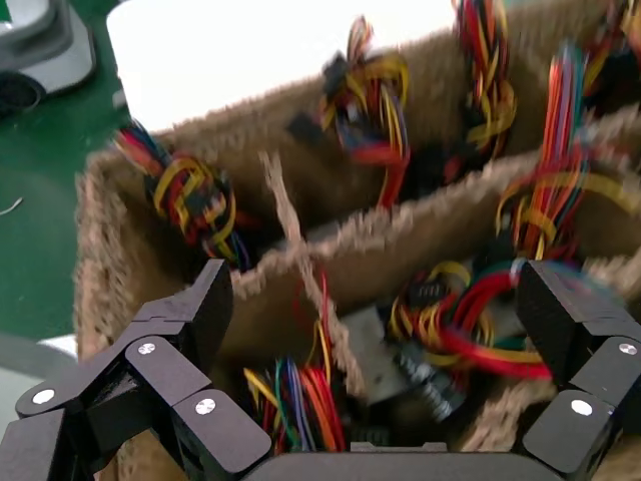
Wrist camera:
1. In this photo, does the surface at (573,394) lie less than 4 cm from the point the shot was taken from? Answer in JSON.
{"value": false}
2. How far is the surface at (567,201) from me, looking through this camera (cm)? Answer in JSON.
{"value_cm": 22}
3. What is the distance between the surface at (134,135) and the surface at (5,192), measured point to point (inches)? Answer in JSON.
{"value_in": 69}
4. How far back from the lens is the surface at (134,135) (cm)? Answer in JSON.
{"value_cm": 25}
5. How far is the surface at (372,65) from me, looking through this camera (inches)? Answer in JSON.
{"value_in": 10}
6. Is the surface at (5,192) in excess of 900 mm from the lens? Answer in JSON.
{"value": true}
